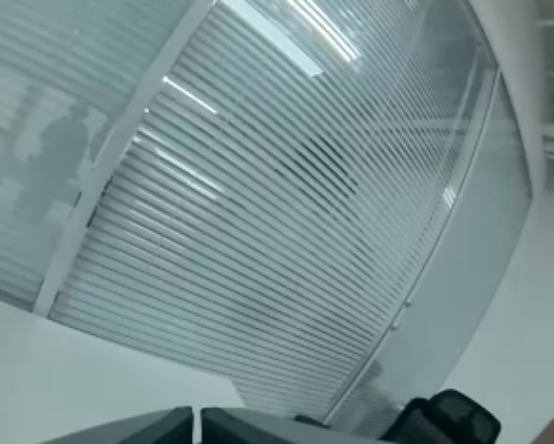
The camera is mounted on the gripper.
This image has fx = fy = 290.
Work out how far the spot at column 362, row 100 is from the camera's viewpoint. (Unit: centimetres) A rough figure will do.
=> 75 cm from the camera.
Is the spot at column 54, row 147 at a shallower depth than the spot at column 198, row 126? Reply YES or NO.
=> YES
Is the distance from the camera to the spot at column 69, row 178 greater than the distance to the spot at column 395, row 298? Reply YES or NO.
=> NO
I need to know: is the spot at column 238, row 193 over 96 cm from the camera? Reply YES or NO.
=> NO
